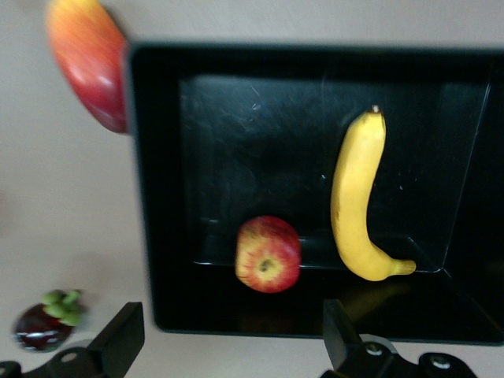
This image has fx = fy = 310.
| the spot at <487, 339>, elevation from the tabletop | 9.8 cm. |
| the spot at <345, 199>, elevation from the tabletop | 3.9 cm. |
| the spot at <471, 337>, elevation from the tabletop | 9.7 cm. |
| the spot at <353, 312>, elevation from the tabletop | 7.1 cm. |
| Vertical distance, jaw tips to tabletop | 18.3 cm. |
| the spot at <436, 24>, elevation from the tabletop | 0.0 cm. |
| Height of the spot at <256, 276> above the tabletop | 6.8 cm. |
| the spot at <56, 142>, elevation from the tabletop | 0.0 cm. |
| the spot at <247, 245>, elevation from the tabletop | 5.9 cm. |
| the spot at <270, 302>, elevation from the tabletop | 6.2 cm. |
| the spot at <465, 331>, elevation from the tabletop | 9.1 cm. |
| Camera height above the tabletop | 31.8 cm. |
